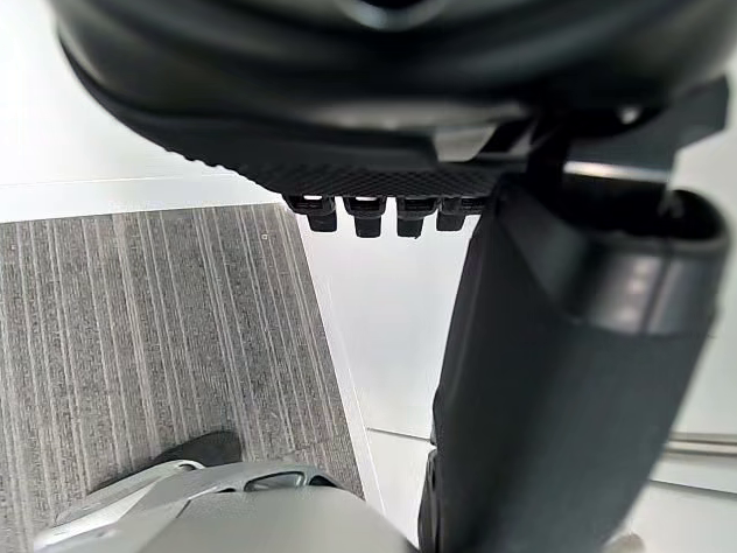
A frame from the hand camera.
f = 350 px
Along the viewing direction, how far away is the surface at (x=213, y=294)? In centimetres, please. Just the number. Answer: 59.2
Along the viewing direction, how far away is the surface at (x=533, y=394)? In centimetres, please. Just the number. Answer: 4.4
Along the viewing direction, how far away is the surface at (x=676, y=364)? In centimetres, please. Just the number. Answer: 3.8
